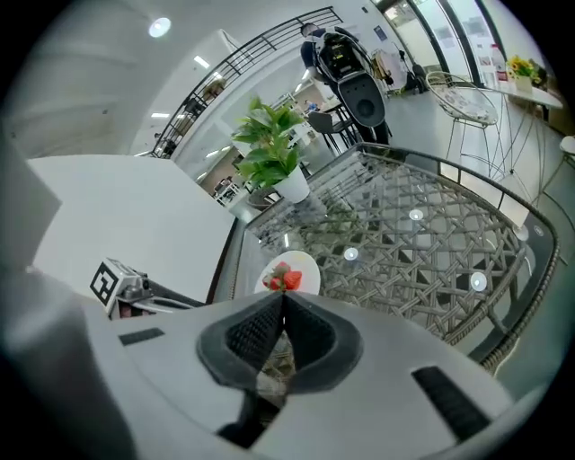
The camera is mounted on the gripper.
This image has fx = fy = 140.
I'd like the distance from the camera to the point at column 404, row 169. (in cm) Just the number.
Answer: 24.5
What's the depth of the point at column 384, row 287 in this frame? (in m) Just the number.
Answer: 0.156
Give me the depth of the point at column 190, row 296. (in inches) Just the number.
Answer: 55.1
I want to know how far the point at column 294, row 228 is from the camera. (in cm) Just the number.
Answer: 38.1
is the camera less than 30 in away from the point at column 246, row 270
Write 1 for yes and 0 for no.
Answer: 1
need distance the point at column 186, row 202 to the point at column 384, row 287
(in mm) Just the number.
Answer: 2745
